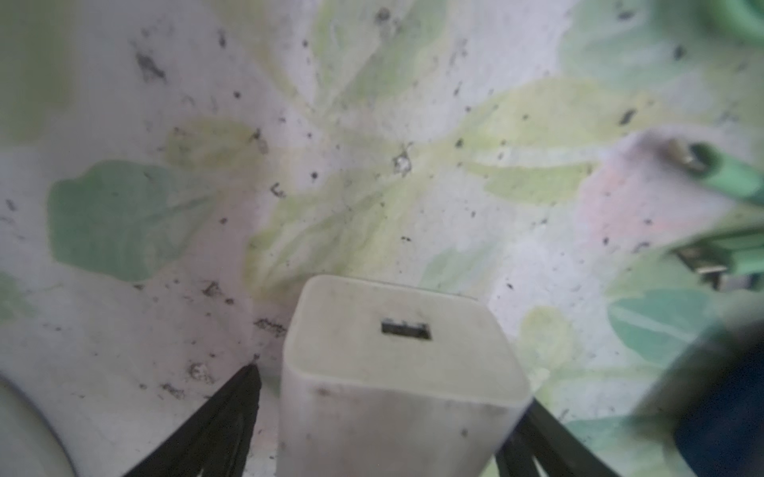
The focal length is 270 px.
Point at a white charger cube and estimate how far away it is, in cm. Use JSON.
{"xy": [407, 390], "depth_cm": 5.3}
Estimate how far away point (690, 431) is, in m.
0.097
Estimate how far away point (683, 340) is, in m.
0.085
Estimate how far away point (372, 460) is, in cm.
6.1
